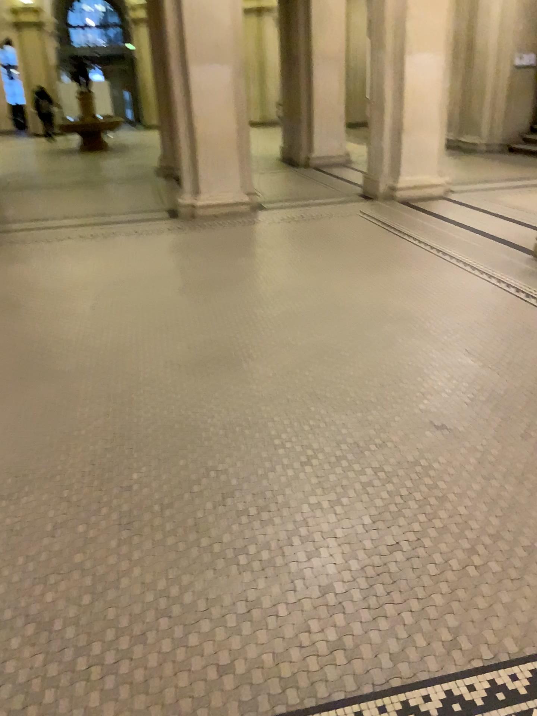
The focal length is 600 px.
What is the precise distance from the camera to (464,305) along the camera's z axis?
163 inches

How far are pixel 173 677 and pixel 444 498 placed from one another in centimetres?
118

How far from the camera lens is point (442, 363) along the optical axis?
10.9 feet

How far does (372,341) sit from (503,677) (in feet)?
7.44

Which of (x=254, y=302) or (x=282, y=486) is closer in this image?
(x=282, y=486)

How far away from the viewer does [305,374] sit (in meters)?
3.25

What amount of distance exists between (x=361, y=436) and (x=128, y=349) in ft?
5.53

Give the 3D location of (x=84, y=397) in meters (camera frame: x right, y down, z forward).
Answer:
(-0.97, 0.25, 3.15)

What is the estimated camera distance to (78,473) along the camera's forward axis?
2.52 m

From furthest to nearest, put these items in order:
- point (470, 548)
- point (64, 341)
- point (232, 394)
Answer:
point (64, 341), point (232, 394), point (470, 548)

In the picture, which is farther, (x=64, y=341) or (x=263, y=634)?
(x=64, y=341)

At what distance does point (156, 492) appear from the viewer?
7.77 ft

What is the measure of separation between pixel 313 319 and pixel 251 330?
442mm

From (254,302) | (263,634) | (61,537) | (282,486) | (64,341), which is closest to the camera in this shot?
(263,634)

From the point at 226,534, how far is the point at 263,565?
0.67ft

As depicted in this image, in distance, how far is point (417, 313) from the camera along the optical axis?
4.05m

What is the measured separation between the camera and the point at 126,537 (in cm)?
213

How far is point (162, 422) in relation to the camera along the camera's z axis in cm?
286

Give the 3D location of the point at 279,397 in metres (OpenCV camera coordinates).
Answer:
(0.06, 0.24, 3.03)

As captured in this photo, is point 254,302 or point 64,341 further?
point 254,302

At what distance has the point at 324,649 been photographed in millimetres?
1677

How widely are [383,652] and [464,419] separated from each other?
136cm

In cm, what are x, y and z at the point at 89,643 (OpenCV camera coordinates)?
(-51, 85, 173)
